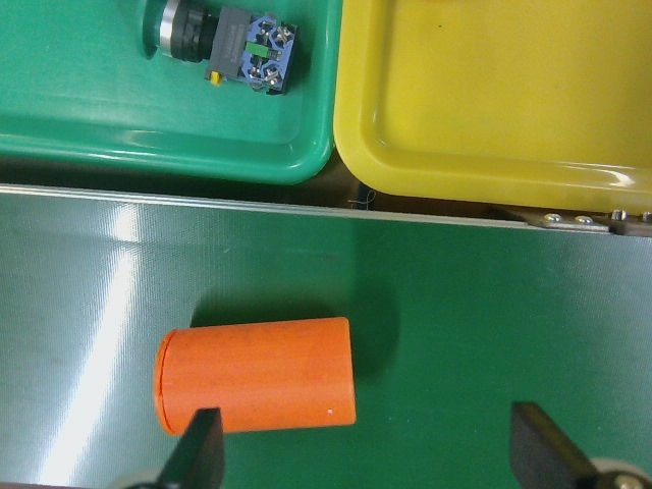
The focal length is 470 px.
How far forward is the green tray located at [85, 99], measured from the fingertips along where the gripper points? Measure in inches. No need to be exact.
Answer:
5 inches
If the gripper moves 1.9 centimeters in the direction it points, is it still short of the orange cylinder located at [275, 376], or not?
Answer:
Yes
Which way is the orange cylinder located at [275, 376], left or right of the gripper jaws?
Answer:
Left
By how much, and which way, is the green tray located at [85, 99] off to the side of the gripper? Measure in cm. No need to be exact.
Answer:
Left: 15 centimeters
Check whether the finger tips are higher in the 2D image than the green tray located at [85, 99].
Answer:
No
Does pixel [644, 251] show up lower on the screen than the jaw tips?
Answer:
No
